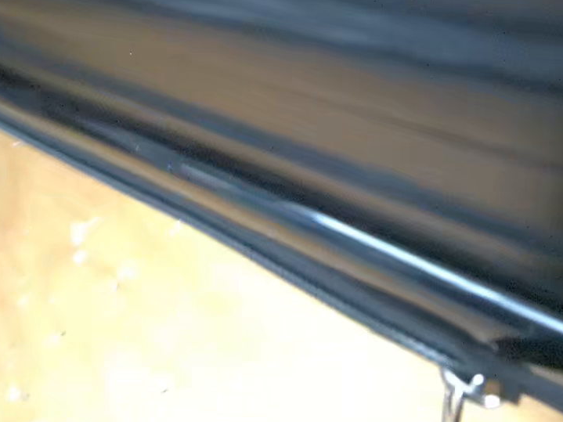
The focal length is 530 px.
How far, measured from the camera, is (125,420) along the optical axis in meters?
0.225

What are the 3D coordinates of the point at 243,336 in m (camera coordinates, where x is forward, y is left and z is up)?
(0.220, 0.012, -0.046)

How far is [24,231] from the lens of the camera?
1.036 ft

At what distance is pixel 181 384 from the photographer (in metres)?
0.222

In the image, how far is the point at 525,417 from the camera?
155mm

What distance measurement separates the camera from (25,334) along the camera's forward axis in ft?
0.902

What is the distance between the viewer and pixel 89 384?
243 mm

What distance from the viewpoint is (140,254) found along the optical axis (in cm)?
27.1

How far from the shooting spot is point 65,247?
0.972 ft

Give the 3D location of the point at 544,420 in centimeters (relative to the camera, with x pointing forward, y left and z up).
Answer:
(15.1, -8.2, -6.2)

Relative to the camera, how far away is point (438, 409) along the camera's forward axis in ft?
0.554
